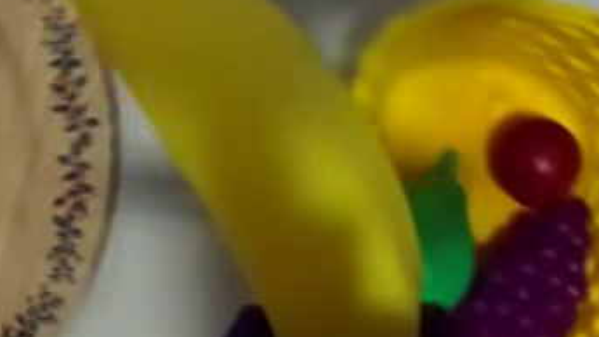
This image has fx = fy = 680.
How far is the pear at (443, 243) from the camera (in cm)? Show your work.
Real span ≈ 7.0 cm
Opposite edges: (431, 164), (453, 307)
Apparent span = √((453 - 431)² + (307 - 164)²) = 145 px
Depth = focal length · real span / apparent span = 680 · 7.0 / 145 = 32.8 cm
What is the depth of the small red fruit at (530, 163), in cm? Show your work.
Real span ≈ 4.5 cm
Opposite edges: (504, 190), (565, 128)
Apparent span = √((565 - 504)² + (190 - 128)²) = 87 px
Depth = focal length · real span / apparent span = 680 · 4.5 / 87 = 35.2 cm
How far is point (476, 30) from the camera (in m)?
0.30
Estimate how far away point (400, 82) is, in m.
0.35
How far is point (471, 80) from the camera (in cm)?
35.8
